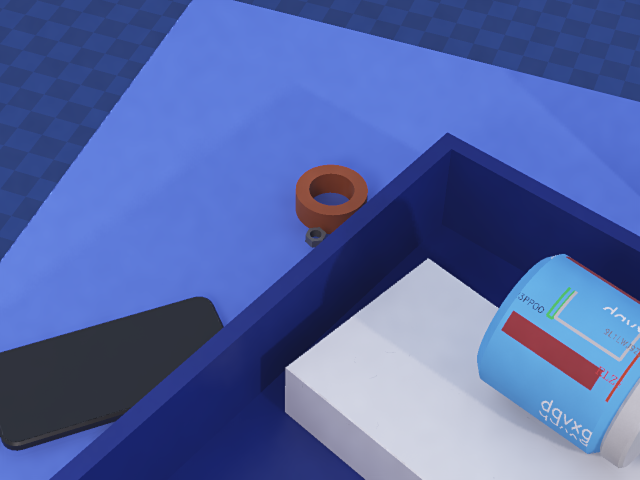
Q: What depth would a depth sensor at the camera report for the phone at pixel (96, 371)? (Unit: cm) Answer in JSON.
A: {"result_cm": 85}
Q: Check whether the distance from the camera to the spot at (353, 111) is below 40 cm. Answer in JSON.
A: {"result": false}
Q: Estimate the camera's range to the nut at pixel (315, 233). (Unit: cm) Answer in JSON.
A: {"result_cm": 94}
